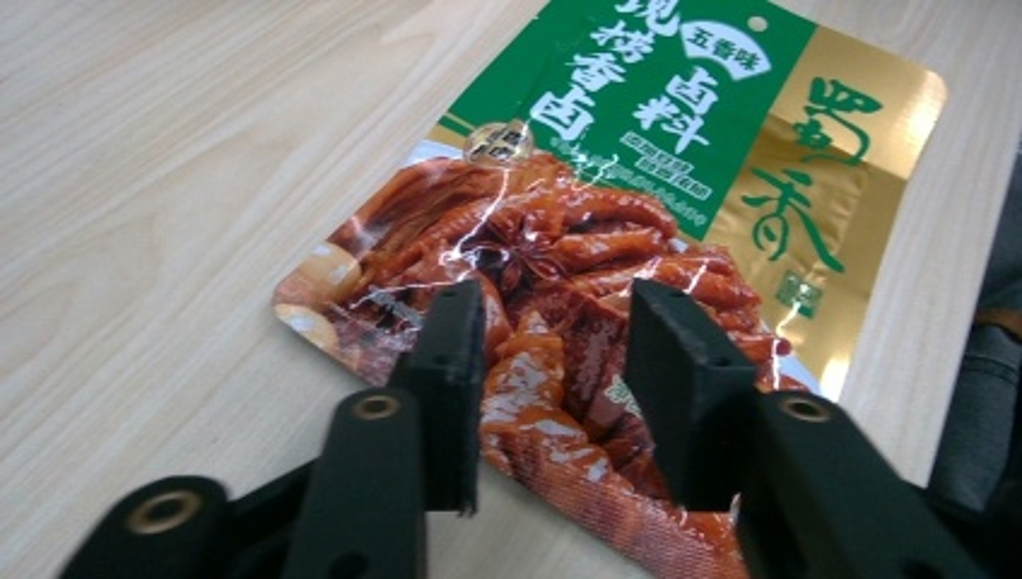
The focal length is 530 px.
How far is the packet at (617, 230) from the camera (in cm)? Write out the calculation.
Actual size ≈ 16.2 cm
Opposite edges: (433, 133), (851, 354)
Apparent size = √((851 − 433)² + (354 − 133)²) = 473 px
Distance = focal length × actual size ÷ apparent size = 530 × 16.2 ÷ 473 = 18.2 cm
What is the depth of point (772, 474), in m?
0.064
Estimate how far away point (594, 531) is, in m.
0.140
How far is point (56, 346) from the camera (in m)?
0.156
